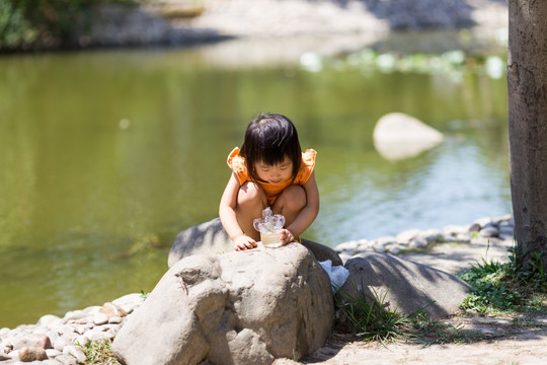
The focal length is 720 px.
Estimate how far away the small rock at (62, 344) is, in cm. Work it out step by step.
Endpoints: (55, 349), (67, 338)
Physical size ≈ 9.7 cm
Size in the image = √((67 - 55)² + (349 - 338)²) = 16 px
Distance = focal length × physical size / size in the image = 720 × 9.7 / 16 = 436.5 cm
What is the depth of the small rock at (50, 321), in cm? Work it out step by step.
Endpoints: (37, 321), (61, 321)
Physical size ≈ 17.4 cm
Size in the image = 61 - 37 = 24 px
Distance = focal length × physical size / size in the image = 720 × 17.4 / 24 = 522.0 cm
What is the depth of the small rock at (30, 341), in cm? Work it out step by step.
Endpoints: (15, 341), (50, 341)
Physical size ≈ 20.4 cm
Size in the image = 50 - 15 = 35 px
Distance = focal length × physical size / size in the image = 720 × 20.4 / 35 = 419.7 cm
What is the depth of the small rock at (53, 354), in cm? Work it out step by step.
Endpoints: (45, 353), (61, 353)
Physical size ≈ 8.6 cm
Size in the image = 61 - 45 = 16 px
Distance = focal length × physical size / size in the image = 720 × 8.6 / 16 = 387.0 cm
